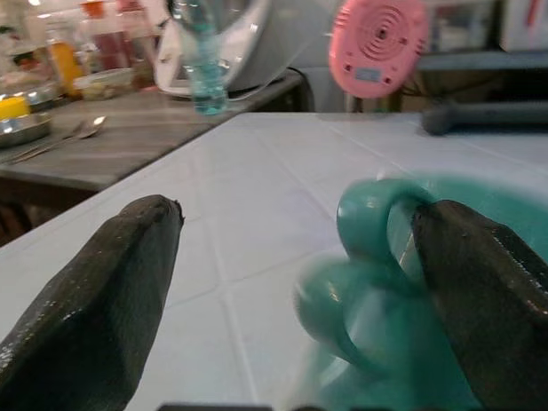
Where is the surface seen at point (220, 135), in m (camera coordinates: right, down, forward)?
(-0.087, -0.113, 0.576)

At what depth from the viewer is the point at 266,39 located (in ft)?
2.567

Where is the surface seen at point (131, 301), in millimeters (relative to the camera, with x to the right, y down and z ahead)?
(-28, 19, 69)

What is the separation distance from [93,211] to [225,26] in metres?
0.593

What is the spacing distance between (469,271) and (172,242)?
7.1 cm

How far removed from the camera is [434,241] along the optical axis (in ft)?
0.295

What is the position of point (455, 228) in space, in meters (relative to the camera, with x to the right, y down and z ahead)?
(0.041, 0.005, 0.082)

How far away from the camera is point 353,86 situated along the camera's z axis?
0.517m

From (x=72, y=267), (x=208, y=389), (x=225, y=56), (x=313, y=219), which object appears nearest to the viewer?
(x=72, y=267)

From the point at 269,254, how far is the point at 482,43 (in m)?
0.460

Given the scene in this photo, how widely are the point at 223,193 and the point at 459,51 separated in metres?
0.411

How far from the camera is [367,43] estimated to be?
493mm

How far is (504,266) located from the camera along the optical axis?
0.067 m

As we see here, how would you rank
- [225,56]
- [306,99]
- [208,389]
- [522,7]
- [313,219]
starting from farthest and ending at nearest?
[306,99]
[225,56]
[522,7]
[313,219]
[208,389]

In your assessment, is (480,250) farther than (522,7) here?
No

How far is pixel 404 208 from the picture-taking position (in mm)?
102

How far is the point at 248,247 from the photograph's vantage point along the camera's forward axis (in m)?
0.285

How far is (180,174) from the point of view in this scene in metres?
0.440

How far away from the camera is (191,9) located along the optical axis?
2.012ft

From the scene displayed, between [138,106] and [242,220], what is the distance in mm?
679

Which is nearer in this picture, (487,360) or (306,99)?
(487,360)

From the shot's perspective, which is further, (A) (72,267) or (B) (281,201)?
(B) (281,201)

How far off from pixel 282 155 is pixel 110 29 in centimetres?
91.8
